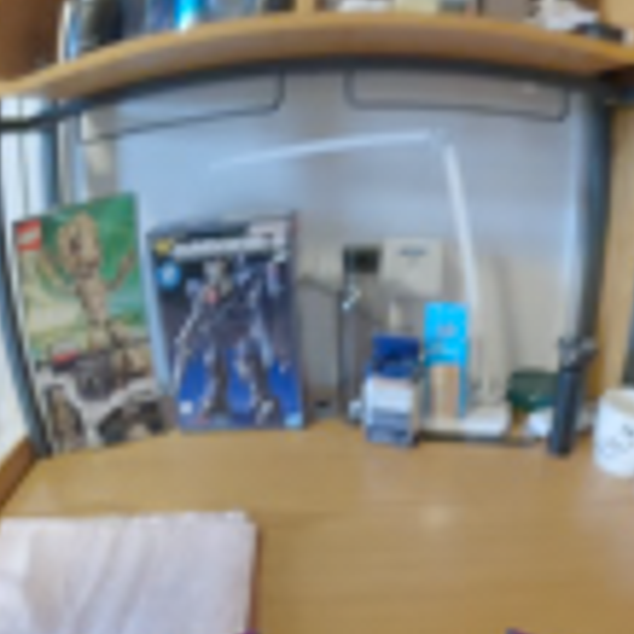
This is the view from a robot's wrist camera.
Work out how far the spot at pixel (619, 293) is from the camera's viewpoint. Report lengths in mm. 715
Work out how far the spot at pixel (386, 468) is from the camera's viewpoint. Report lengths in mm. 633
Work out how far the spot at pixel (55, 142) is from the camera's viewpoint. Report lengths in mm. 761
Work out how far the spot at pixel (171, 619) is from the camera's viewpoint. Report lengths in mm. 398
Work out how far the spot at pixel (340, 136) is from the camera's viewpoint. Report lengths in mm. 781
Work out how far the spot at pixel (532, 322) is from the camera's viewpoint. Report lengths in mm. 846
